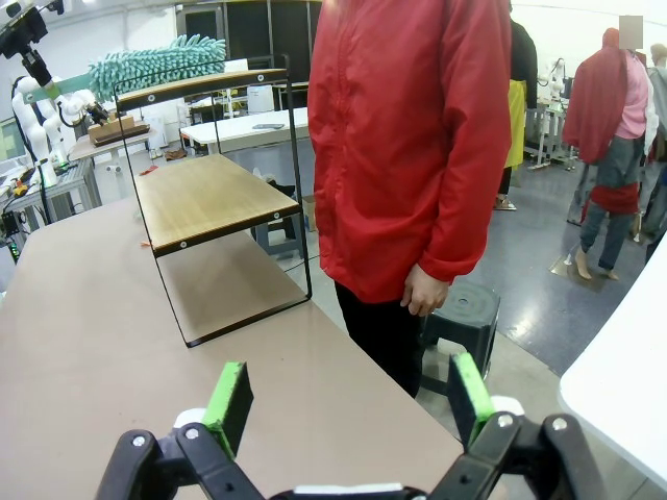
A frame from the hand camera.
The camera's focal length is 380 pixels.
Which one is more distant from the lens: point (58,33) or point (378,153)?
point (58,33)
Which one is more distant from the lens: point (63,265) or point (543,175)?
point (543,175)
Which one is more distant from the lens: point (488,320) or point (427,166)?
point (488,320)
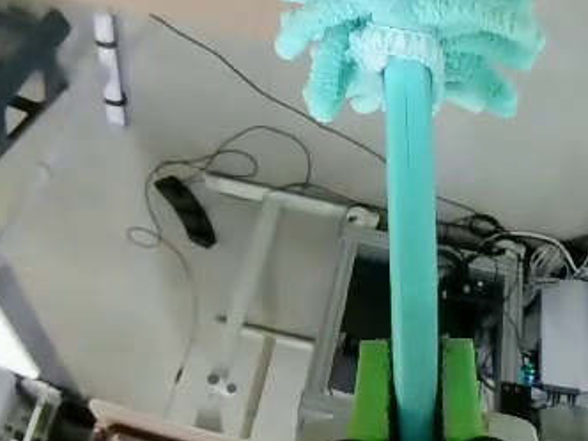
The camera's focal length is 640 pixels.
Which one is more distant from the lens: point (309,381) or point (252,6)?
point (309,381)
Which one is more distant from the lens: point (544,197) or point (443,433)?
point (544,197)
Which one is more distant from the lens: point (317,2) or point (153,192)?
point (153,192)
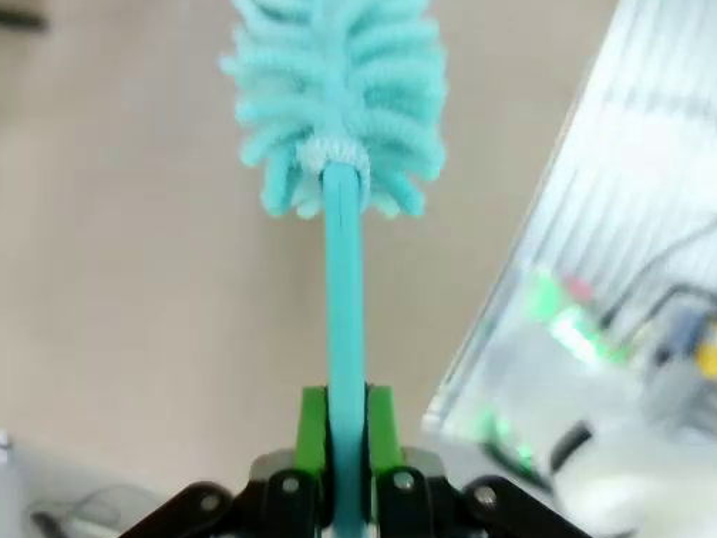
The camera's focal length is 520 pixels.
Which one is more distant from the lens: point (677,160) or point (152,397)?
point (677,160)
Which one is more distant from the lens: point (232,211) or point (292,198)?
point (232,211)
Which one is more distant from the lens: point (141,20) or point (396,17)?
point (141,20)
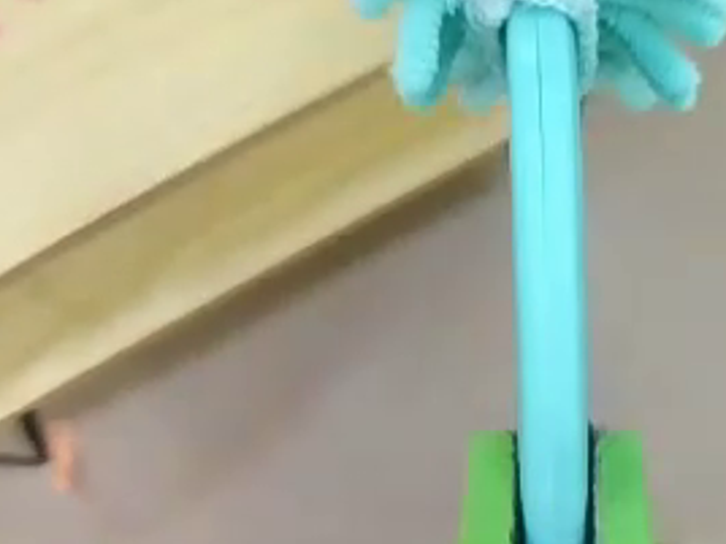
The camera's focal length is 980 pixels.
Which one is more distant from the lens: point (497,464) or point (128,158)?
point (128,158)
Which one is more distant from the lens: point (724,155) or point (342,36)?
point (724,155)
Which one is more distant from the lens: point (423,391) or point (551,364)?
point (423,391)
